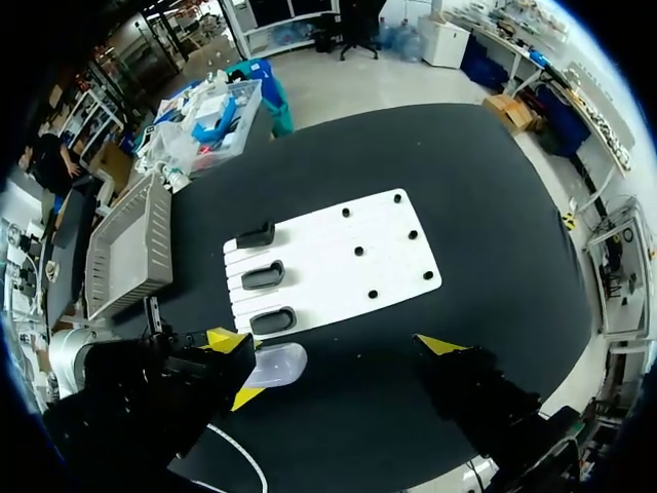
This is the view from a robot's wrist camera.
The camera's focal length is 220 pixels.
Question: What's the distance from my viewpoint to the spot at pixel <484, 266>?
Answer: Roughly 27.8 cm

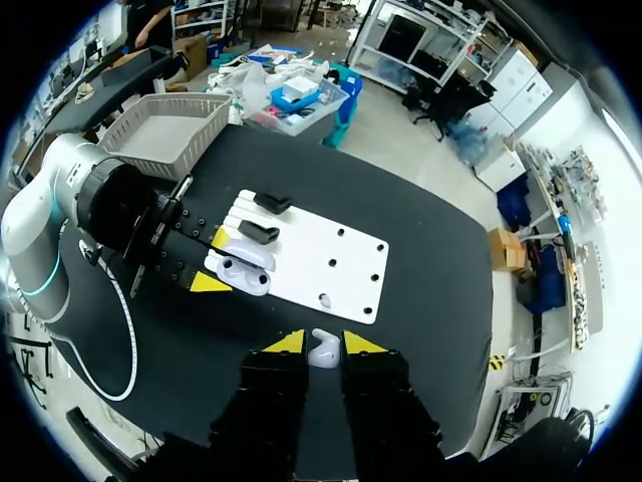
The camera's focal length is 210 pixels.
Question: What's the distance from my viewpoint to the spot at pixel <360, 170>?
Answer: Roughly 46.4 cm

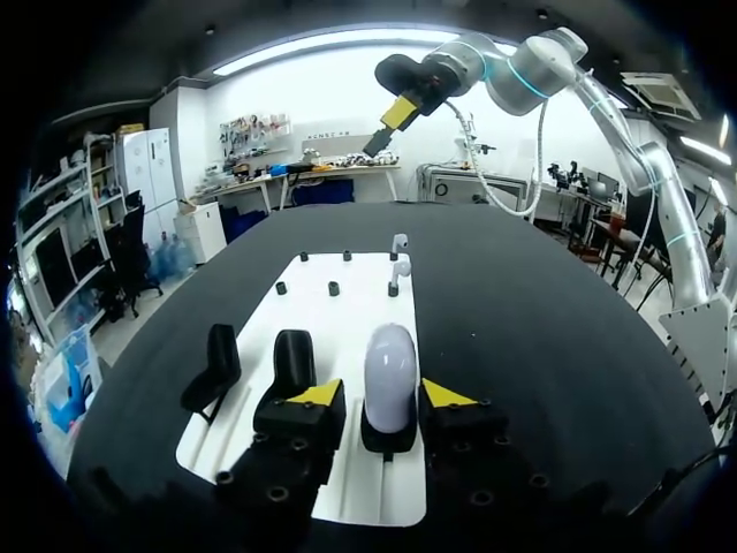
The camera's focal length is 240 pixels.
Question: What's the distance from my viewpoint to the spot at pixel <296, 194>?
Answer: Roughly 254.9 cm

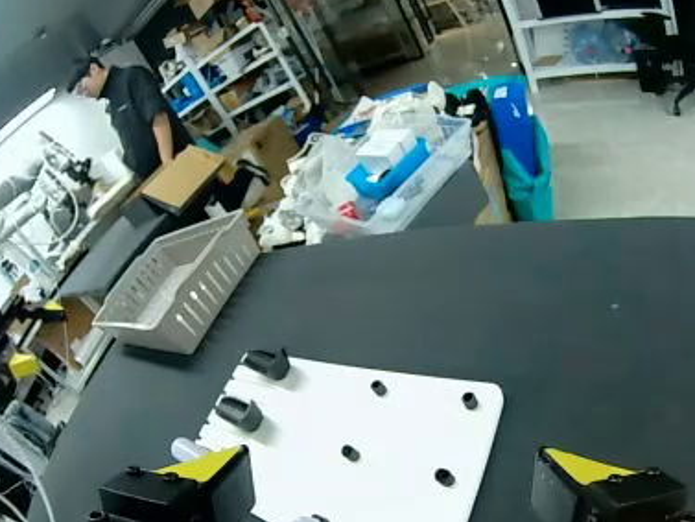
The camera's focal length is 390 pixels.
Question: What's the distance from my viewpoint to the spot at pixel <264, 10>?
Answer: Roughly 292.3 cm

